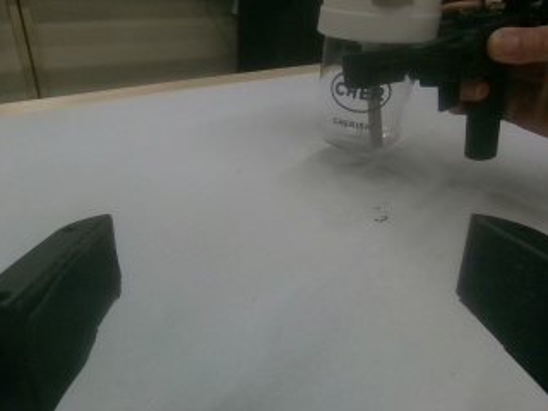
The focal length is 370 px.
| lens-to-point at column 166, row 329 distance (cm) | 16.7 |
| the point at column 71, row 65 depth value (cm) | 133.9 |
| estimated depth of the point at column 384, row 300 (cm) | 20.1 |
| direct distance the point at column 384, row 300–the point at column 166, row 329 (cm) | 11.3 |
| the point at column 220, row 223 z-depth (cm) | 23.8 |
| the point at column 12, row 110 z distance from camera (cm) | 34.7 |
